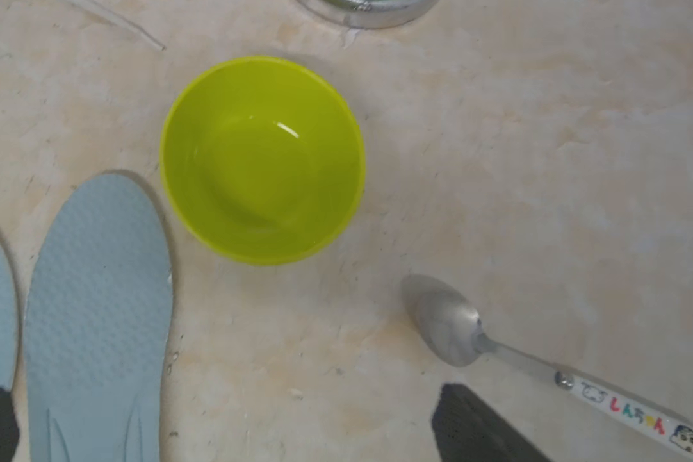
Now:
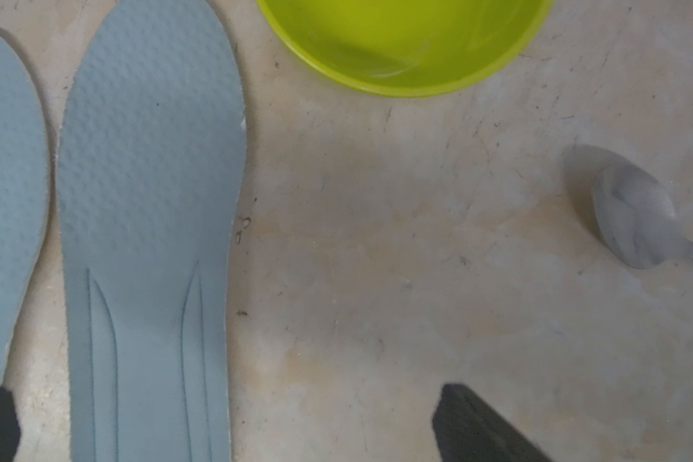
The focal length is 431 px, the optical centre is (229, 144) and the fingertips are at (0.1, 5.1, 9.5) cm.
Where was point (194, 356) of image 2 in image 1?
out of view
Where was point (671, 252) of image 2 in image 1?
[480, 352]
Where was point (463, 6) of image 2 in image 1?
[318, 186]
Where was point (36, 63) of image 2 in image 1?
[8, 239]
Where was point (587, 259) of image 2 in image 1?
[426, 362]
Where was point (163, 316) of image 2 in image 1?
[109, 443]
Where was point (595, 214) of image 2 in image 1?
[424, 328]
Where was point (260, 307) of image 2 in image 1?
[188, 427]
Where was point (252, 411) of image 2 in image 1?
out of view
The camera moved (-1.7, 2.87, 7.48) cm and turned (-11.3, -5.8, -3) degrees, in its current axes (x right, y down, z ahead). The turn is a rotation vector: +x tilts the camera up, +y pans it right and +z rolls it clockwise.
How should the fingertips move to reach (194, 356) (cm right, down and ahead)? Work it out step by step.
Same point in image 1: out of view, so can't triangulate
Estimated depth ≈ 18.0 cm
Right of the camera ≈ -1.5 cm
Down from the camera ≈ 8.2 cm
Offset = (right, down, depth) - fingertips = (-1.5, 8.2, 18.0) - (0.1, 5.1, 9.5) = (-1.6, 3.1, 8.5) cm
Would the fingertips close on that exact spot? no
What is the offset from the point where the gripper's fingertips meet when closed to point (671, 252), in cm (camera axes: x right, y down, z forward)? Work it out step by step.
Same point in image 1: (480, 352)
Lens distortion: small
Without the rotation = (480, 352) rotated by (11.3, 5.8, 3) degrees = (511, 278)
Shift in x = 511 - 671 = -160 px
Pixels from centre = 511 - 229 = 282 px
Depth = (focal length * move right - pixels from centre * move ahead) / shift = (431 * (-1.7) - 282 * 7.48) / (-160) = (-732.7 - 2109.36) / (-160) = -2842.06 / (-160) = 17.8 cm
Right of the camera ≈ 18.3 cm
Down from the camera ≈ 4.1 cm
Offset = (right, down, depth) - fingertips = (18.3, 4.1, 17.8) - (0.1, 5.1, 9.5) = (18.2, -1.0, 8.3) cm
Would the fingertips close on that exact spot? no
